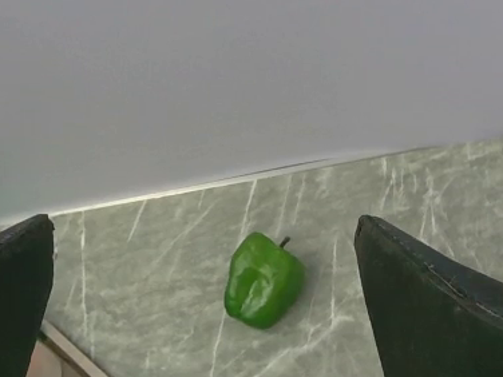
Q: gripper aperture needed for the green pepper near (268, 278)?
A: 2.9 inches
